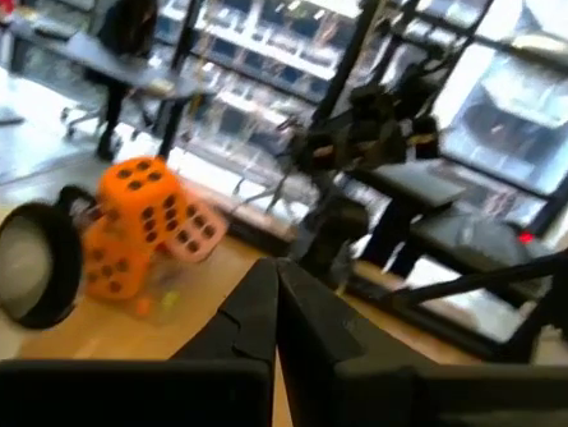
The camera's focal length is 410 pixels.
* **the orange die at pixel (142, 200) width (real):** 103 mm
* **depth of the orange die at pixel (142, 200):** 513 mm
